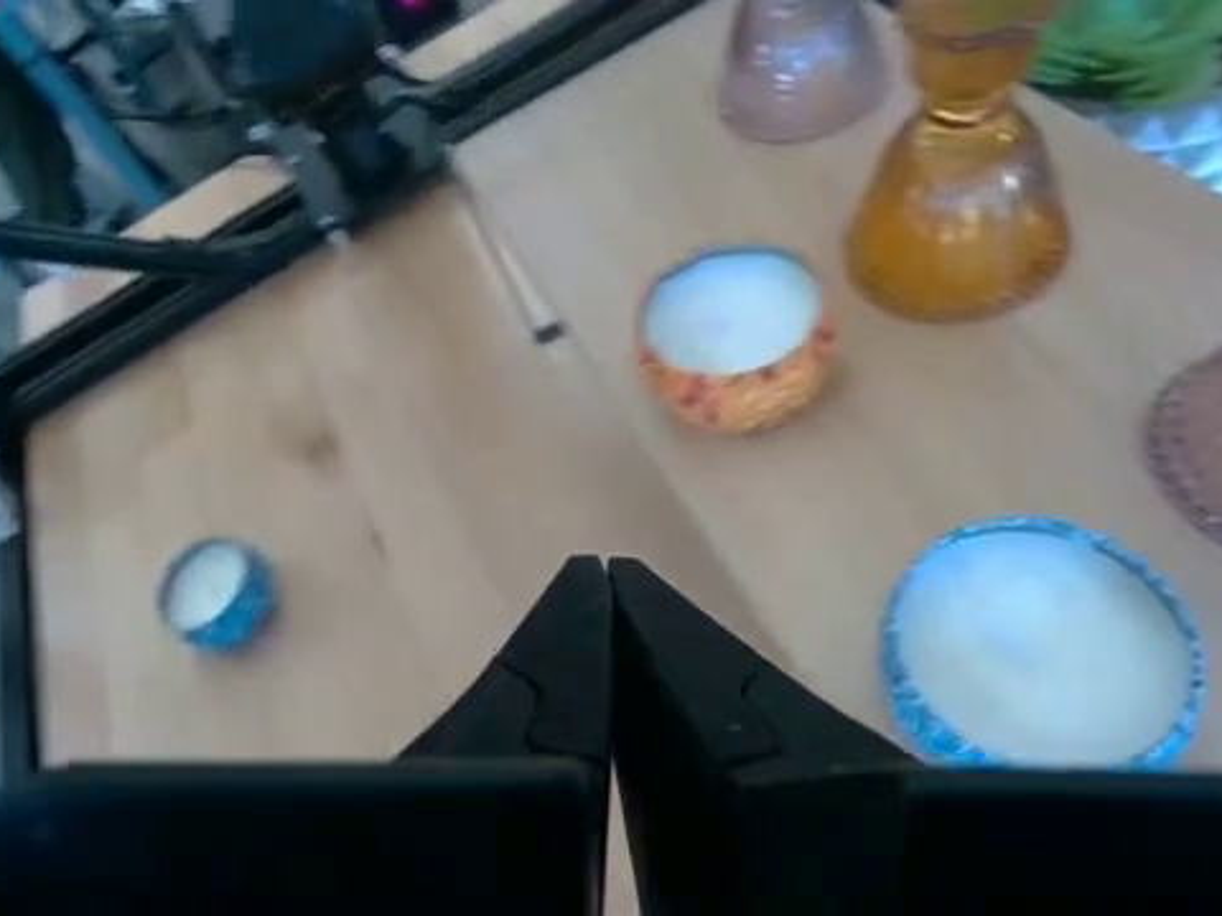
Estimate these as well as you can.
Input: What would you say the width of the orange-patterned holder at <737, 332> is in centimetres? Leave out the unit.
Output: 5.9
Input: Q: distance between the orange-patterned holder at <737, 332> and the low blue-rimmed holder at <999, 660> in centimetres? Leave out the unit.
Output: 11.7
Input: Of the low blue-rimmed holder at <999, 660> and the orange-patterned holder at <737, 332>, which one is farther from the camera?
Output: orange-patterned holder
